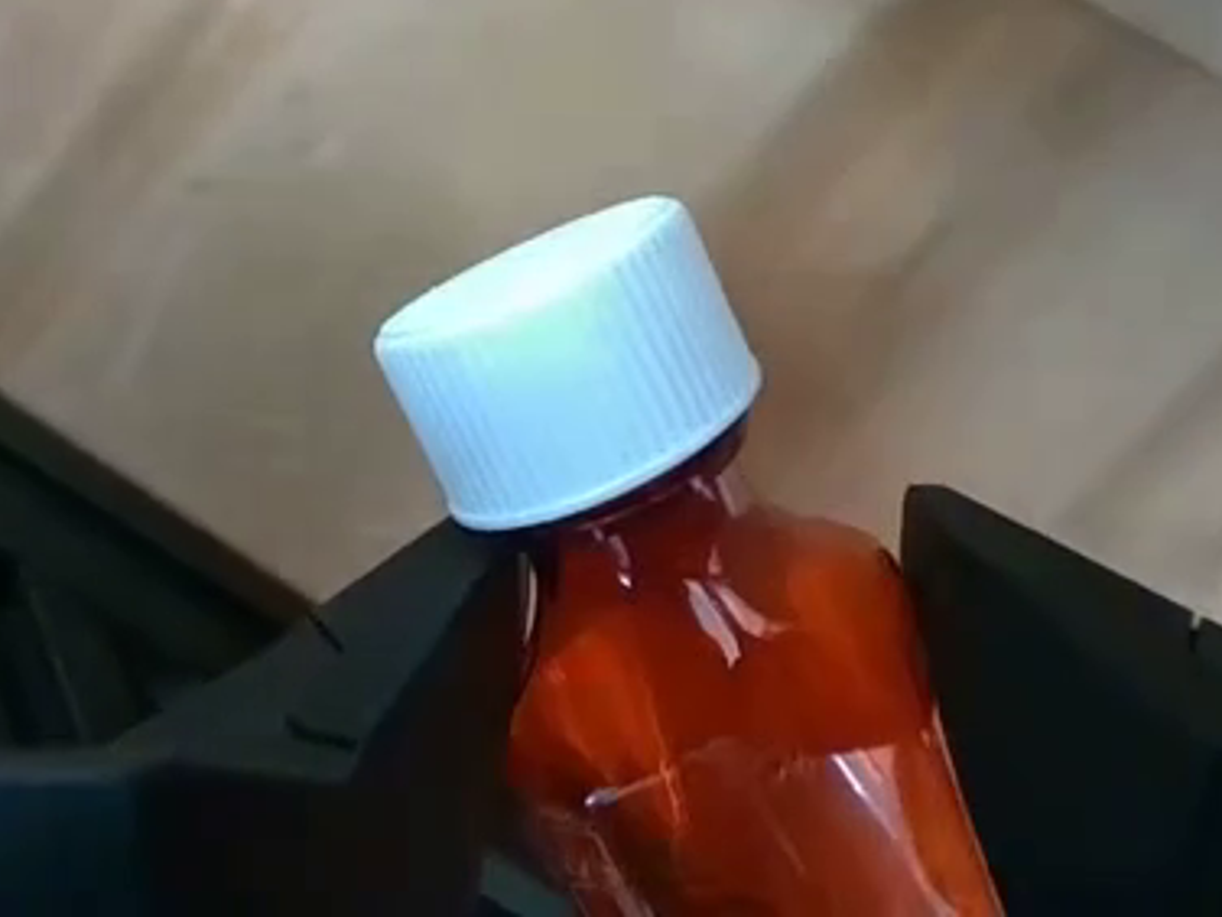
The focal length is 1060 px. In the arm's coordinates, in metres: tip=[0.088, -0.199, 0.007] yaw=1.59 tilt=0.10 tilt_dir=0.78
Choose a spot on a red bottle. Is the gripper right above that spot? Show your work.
Red bottle: at (736, 704)
Going straight down, the gripper lands at: (724, 525)
Gap right in the image ≈ -0.003 m
Gap up in the image ≈ -0.002 m
Image right, in the arm's axes = (cos(yaw), sin(yaw)) = (cos(1.59), sin(1.59)) = (-0.019, 1.000)
Image up, in the arm's axes = (-sin(yaw), cos(yaw)) = (-1.000, -0.019)
Move = gap right × image right + gap up × image up = -0.003 × (-0.019, 1.000) + (-0.002) × (-1.000, -0.019) = (0.002, -0.003) m
Target = tip + move = (0.088, -0.199) + (0.002, -0.003) = (0.090, -0.202) m
Distance to move = √(0.002² + (-0.003)²) = 0.004 m
Lined up (within 0.02 m)? 0.004 < 0.02, so yes
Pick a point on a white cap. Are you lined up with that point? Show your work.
White cap: at (567, 359)
Going straight down, the gripper lands at: (724, 525)
Gap right in the image ≈ -0.016 m
Gap up in the image ≈ 0.027 m
Image right, in the arm's axes = (cos(yaw), sin(yaw)) = (cos(1.59), sin(1.59)) = (-0.019, 1.000)
Image up, in the arm's axes = (-sin(yaw), cos(yaw)) = (-1.000, -0.019)
Move = gap right × image right + gap up × image up = -0.016 × (-0.019, 1.000) + 0.027 × (-1.000, -0.019) = (-0.027, -0.017) m
Target = tip + move = (0.088, -0.199) + (-0.027, -0.017) = (0.061, -0.216) m
Distance to move = √((-0.027)² + (-0.017)²) = 0.032 m
Lined up (within 0.02 m)? 0.032 ≥ 0.02, so no
